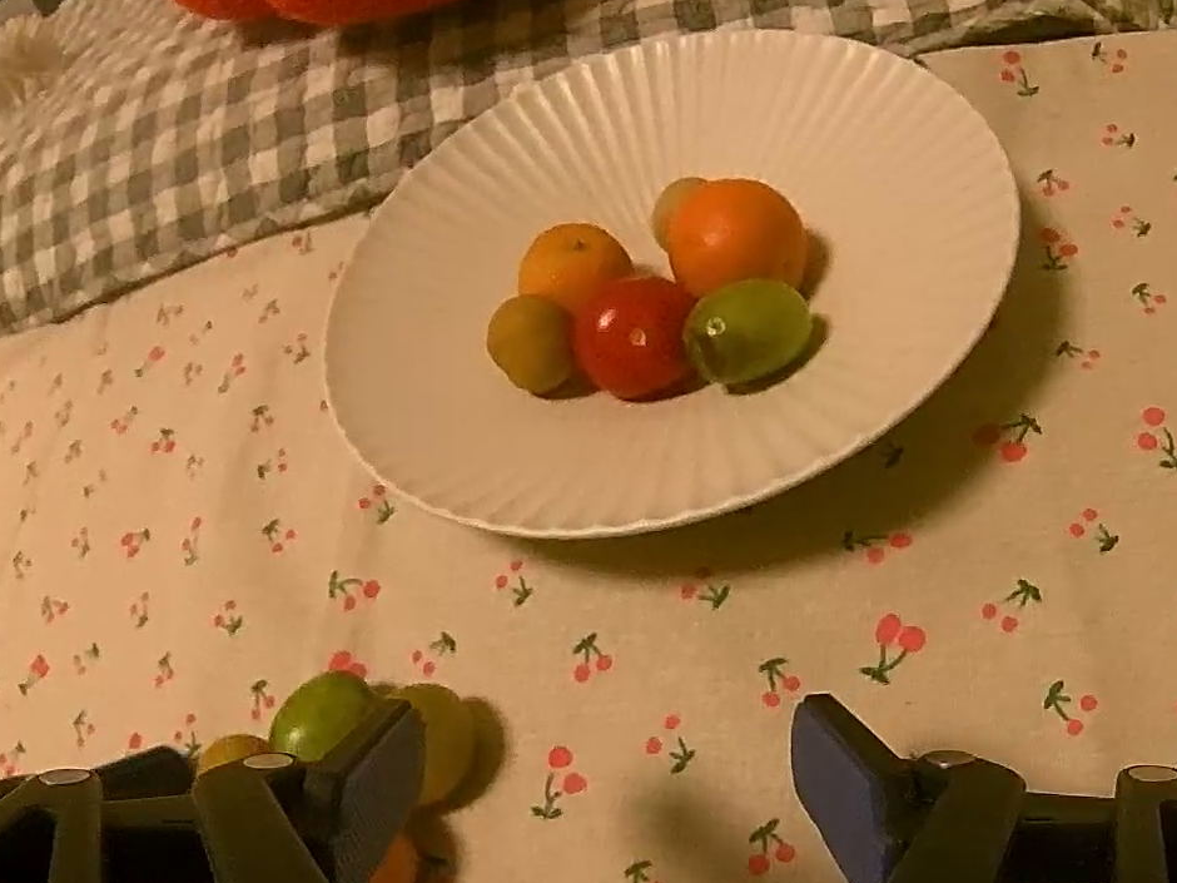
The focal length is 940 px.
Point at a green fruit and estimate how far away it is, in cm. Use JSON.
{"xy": [744, 330], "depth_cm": 23.6}
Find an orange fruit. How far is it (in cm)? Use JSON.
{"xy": [570, 262], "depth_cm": 27.7}
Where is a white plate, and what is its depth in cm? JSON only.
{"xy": [890, 167], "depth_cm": 26.7}
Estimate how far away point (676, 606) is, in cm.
23.5
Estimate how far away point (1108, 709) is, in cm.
18.5
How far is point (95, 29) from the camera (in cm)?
62.2
